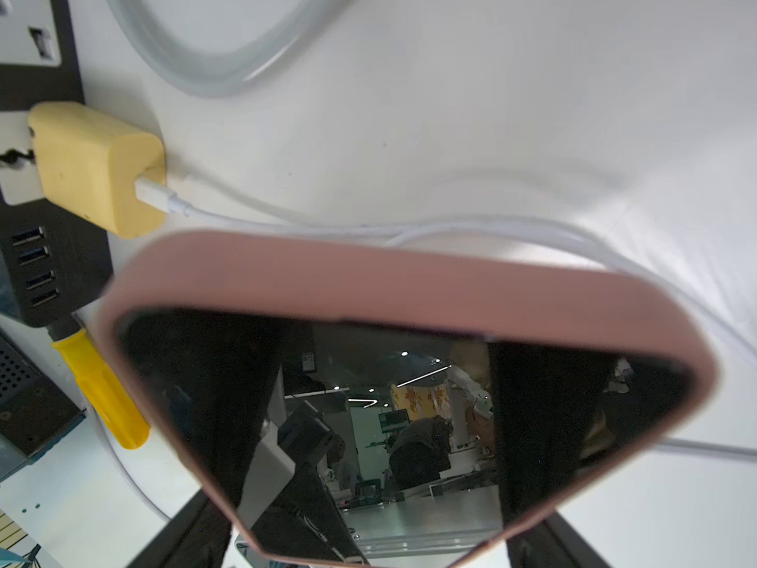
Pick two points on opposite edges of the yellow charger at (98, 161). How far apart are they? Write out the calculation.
Physical size ≈ 4.4 cm
Edge pixels: (76, 214), (116, 118)
Size in the image = √((116 − 76)² + (214 − 118)²) = 104 px
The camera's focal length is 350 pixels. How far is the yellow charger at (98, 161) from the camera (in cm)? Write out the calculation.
Depth = focal length × physical size / size in the image = 350 × 4.4 / 104 = 14.8 cm
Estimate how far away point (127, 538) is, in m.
0.397
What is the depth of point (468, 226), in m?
0.129
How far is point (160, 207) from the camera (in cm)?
15.3
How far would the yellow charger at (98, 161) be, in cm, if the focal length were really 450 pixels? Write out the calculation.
Depth = focal length × physical size / size in the image = 450 × 4.4 / 104 = 19.0 cm
